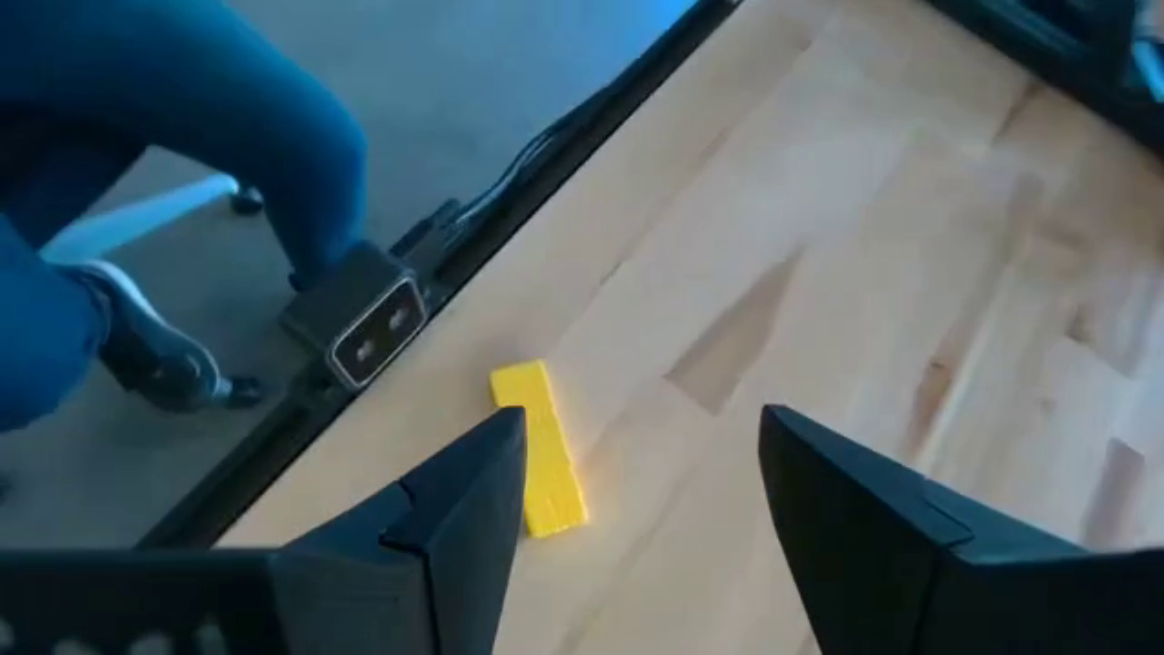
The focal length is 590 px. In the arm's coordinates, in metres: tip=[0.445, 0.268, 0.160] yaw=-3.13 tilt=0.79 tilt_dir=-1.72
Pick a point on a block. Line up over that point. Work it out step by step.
Block: pixel (541, 452)
Going straight down, the gripper lands at: (566, 518)
Offset right in the image ~ -0.012 m
Offset up in the image ~ 0.026 m
Image right, in the arm's axes = (cos(yaw), sin(yaw)) = (cos(-3.13), sin(-3.13)) = (-1.000, -0.012)
Image up, in the arm's axes = (-sin(yaw), cos(yaw)) = (0.012, -1.000)
Move = offset right * image right + offset up * image up = -0.012 * (-1.000, -0.012) + 0.026 * (0.012, -1.000) = (0.012, -0.026) m
New position = tip + move = (0.445, 0.268) + (0.012, -0.026) = (0.457, 0.242) m
Distance to move = sqrt(0.012**2 + (-0.026)**2) = 0.029 m
Lined up before the move (within 0.02 m)? 0.029 >= 0.02, so no
